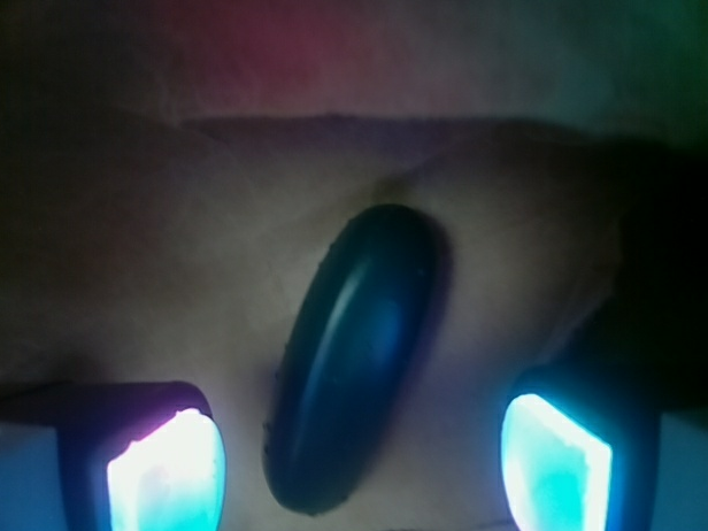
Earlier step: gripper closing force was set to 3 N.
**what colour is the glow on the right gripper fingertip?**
bright cyan, nearly white in places

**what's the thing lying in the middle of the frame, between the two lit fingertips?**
It's a smooth, elongated rounded object that looks like a toy vegetable, maybe a pickle or cucumber.

**I'm trying to figure out if the spot at x=51, y=260 or the plastic pickle at pixel x=353, y=358 is closer to the camera. Which?**
the plastic pickle at pixel x=353, y=358

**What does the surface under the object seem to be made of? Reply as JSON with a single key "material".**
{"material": "fabric"}

**Quick one: the spot at x=100, y=299 or the spot at x=698, y=21, which is farther out from the camera?**
the spot at x=100, y=299

**So how far away from us is the spot at x=138, y=68 in this picture, in cm?**
8.8 cm

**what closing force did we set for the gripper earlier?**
The gripper closing force was set to 3 N.

